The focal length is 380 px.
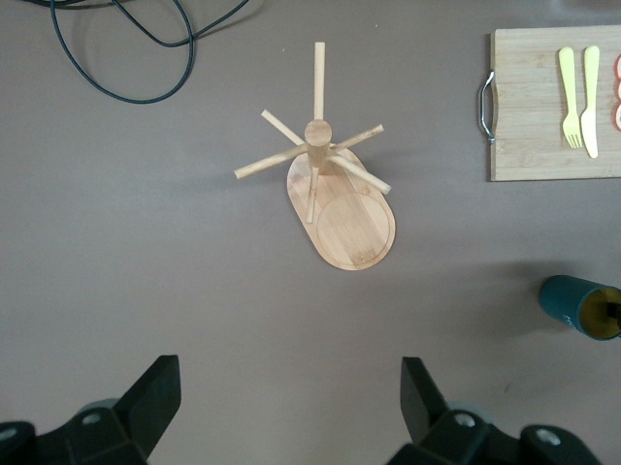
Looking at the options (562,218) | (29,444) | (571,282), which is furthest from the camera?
(562,218)

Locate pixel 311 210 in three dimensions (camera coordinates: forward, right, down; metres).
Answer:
(0.581, -0.003, -0.040)

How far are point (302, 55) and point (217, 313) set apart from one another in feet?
1.479

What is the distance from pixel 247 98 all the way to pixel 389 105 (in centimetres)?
23.3

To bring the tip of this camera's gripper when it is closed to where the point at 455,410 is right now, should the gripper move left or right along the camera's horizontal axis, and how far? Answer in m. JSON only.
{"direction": "right", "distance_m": 0.051}

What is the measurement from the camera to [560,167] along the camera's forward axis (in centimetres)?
60.9

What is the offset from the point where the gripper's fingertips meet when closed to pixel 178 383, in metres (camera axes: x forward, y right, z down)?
(-0.007, -0.047, -0.001)

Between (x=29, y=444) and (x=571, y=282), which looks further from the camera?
(x=571, y=282)

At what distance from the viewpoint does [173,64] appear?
0.610 meters

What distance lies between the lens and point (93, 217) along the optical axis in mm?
627

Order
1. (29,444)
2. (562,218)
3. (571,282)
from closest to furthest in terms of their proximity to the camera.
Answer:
1. (29,444)
2. (571,282)
3. (562,218)

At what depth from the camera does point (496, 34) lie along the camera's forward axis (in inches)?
23.29

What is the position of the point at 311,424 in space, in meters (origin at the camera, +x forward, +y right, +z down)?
(0.655, -0.003, 0.330)

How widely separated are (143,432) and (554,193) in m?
0.699

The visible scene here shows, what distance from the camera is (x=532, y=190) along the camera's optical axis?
24.69 inches

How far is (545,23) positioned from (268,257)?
23.36 inches

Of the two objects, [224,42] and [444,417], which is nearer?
[444,417]

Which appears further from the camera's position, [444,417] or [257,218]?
[257,218]

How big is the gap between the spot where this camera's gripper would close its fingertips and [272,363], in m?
0.511

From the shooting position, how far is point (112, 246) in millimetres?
630

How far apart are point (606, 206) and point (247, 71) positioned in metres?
0.642

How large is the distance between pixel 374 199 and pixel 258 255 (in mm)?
213

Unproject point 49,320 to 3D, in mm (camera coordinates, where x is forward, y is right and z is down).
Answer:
(639, -452, 143)

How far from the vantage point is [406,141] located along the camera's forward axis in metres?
0.620

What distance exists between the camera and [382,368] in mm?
648

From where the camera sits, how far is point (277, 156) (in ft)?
1.221

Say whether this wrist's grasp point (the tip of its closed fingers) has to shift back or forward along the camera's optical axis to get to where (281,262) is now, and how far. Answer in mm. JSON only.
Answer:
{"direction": "forward", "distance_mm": 469}
